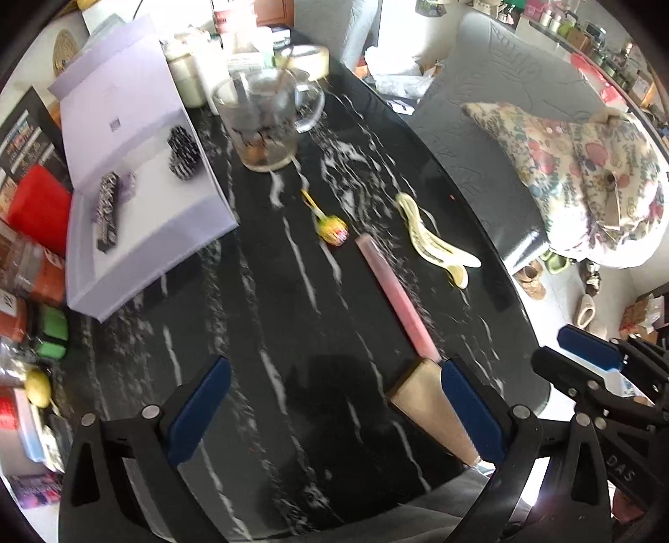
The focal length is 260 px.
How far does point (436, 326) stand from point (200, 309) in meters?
0.23

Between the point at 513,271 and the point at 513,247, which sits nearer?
the point at 513,247

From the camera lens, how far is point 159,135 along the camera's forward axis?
27.7 cm

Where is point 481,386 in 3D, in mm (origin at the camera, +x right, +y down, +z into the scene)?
(57, 40, 81)

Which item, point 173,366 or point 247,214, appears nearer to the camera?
point 173,366

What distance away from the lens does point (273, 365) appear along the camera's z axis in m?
0.21

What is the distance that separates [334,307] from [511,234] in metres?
0.34

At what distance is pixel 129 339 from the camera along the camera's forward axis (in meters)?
0.22

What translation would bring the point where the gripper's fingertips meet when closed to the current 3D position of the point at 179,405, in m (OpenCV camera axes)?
(-0.052, 0.007, -0.062)

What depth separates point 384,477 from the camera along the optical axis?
18.1 centimetres

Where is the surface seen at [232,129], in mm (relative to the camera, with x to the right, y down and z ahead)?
(-103, -157, 214)

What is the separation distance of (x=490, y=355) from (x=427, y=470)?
0.426ft

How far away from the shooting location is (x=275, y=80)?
0.21 meters

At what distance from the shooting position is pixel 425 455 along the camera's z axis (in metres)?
0.19

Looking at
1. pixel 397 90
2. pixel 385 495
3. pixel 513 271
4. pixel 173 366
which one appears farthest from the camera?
pixel 397 90

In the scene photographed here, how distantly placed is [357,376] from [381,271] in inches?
3.81

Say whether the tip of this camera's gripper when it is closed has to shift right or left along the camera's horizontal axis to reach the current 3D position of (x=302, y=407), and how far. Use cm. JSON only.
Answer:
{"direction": "left", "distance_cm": 2.7}

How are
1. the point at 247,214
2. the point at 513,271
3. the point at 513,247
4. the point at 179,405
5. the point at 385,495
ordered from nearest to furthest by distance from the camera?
1. the point at 179,405
2. the point at 385,495
3. the point at 247,214
4. the point at 513,247
5. the point at 513,271

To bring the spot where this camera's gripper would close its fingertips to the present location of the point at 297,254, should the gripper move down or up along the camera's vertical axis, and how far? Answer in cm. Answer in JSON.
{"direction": "up", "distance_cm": 6.2}

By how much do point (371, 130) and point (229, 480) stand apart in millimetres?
451

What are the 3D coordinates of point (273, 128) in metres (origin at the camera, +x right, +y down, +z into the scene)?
(-0.061, -0.156, 0.220)

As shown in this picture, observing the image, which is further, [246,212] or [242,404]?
[246,212]

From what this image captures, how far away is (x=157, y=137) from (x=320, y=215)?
301mm

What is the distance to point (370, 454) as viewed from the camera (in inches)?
7.44

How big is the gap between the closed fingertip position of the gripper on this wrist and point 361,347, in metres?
0.10

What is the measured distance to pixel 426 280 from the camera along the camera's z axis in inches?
9.50

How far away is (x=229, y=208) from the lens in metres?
0.27
